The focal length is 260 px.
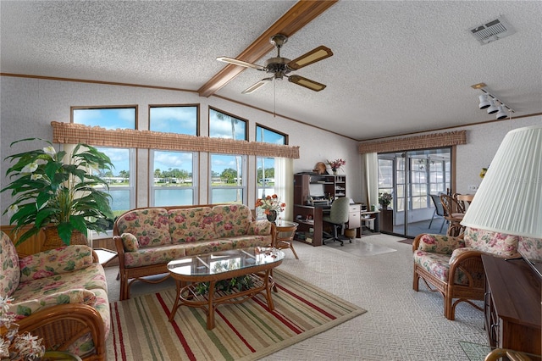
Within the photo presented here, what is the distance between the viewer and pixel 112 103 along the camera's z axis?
4.14 m

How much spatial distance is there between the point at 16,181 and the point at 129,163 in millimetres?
1849

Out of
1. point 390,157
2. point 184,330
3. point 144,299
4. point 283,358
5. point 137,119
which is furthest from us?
point 390,157

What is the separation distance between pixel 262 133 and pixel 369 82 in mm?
2578

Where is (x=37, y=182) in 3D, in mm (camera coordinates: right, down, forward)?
(-2227, 20, 2523)

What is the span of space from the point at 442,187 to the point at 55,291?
275 inches

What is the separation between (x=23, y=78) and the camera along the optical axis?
3568 mm

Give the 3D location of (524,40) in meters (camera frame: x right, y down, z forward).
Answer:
(2.35, -1.30, 2.45)

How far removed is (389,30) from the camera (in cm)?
254

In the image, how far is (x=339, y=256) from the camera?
458cm

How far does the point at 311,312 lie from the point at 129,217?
2608 millimetres

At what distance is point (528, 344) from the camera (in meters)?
1.19

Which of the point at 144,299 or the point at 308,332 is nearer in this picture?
the point at 308,332

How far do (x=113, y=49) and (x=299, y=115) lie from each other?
3.59 metres

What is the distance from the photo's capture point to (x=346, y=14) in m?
2.43

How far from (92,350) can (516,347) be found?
2221 mm

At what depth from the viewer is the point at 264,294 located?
2.88 meters

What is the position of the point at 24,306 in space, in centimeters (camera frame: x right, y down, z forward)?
(-132, 68, 142)

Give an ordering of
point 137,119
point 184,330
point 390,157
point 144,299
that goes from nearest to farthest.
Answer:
point 184,330
point 144,299
point 137,119
point 390,157

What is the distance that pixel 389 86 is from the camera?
3.75m

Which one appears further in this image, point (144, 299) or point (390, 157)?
point (390, 157)

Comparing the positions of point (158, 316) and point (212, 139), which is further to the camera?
point (212, 139)

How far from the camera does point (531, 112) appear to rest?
414 centimetres
